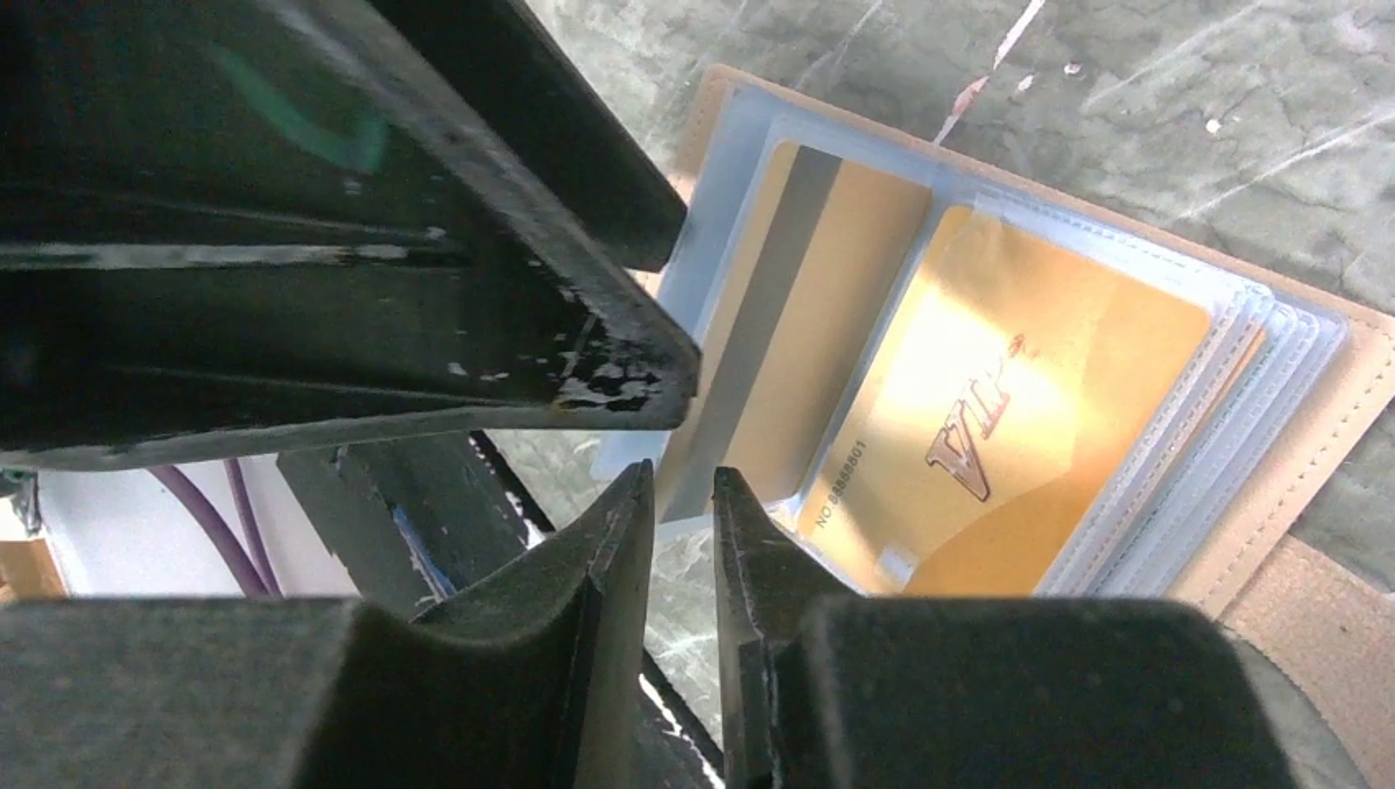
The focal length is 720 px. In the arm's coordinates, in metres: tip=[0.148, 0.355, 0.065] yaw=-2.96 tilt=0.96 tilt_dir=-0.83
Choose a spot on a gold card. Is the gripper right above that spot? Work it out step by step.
Gold card: at (1033, 354)
Where the gripper would land: (758, 459)
Gap right in the image ≈ 0.060 m
Gap up in the image ≈ 0.027 m
Image right, in the arm's axes = (cos(yaw), sin(yaw)) = (cos(-2.96), sin(-2.96)) = (-0.984, -0.181)
Image up, in the arm's axes = (-sin(yaw), cos(yaw)) = (0.181, -0.984)
Move = gap right × image right + gap up × image up = 0.060 × (-0.984, -0.181) + 0.027 × (0.181, -0.984) = (-0.054, -0.037) m
Target = tip + move = (0.148, 0.355) + (-0.054, -0.037) = (0.094, 0.318) m
Length of the move = √((-0.054)² + (-0.037)²) = 0.065 m
Lined up (within 0.02 m)? 0.065 ≥ 0.02, so no
